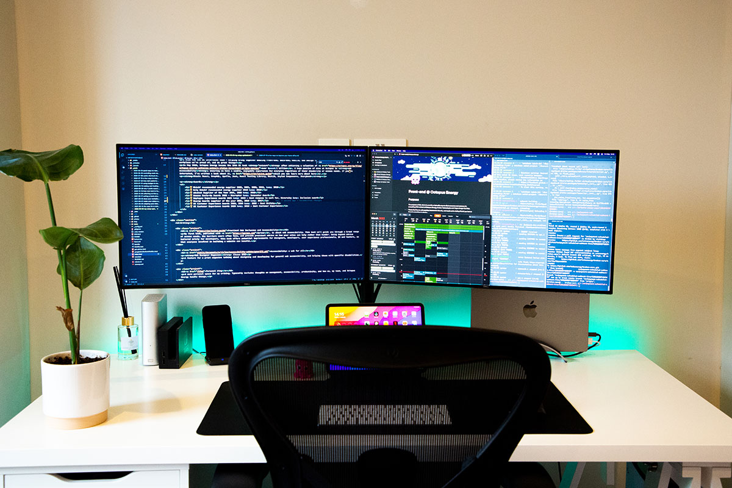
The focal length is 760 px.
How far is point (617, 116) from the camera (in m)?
2.12
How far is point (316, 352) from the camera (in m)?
1.19
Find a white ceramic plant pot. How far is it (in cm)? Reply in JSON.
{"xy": [75, 391], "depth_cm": 157.1}
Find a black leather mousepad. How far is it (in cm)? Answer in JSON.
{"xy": [544, 422], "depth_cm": 160.4}
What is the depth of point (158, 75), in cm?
208.2
